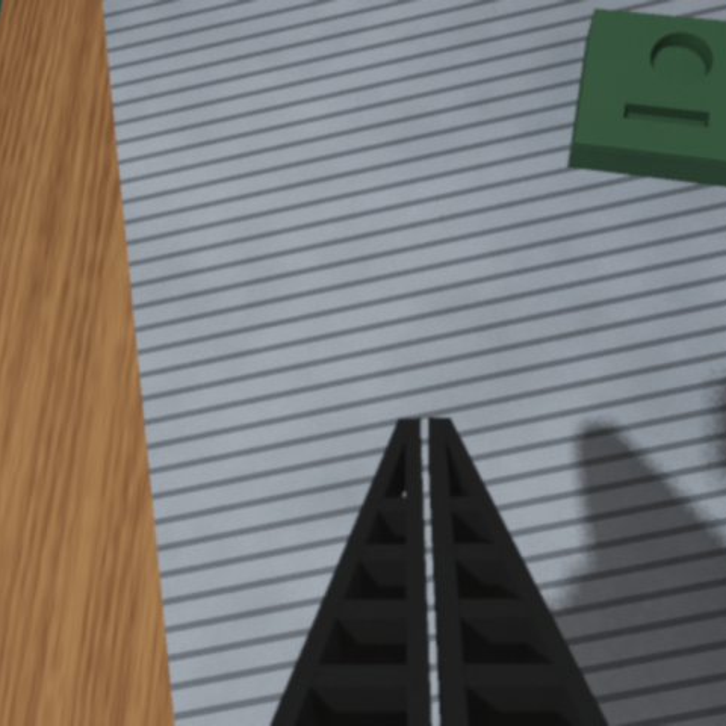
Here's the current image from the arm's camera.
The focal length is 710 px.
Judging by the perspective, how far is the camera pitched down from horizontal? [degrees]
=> 74
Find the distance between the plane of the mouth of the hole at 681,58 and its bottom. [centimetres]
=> 0.7
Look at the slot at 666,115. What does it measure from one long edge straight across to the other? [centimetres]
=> 0.6
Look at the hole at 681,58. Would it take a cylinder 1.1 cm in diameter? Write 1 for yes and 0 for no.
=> 1
